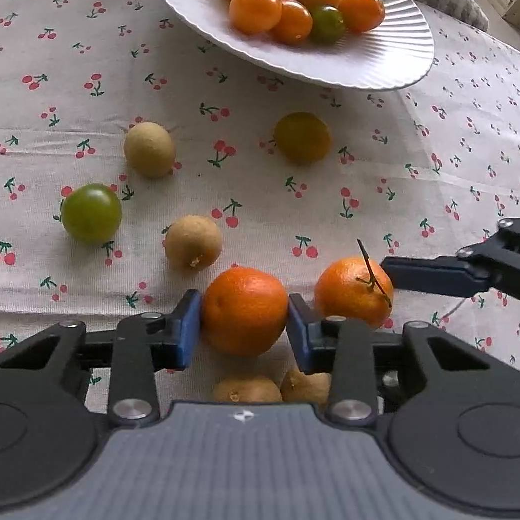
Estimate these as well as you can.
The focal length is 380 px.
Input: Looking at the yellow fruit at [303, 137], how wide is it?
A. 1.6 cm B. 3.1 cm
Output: B.
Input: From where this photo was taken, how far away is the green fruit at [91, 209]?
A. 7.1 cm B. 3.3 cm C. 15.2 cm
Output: C.
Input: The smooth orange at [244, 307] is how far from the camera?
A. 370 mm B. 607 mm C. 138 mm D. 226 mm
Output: C.
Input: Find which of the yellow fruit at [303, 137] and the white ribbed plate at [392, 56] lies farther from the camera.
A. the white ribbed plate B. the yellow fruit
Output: A.
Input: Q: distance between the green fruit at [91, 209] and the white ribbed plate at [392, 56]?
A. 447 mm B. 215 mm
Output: B.
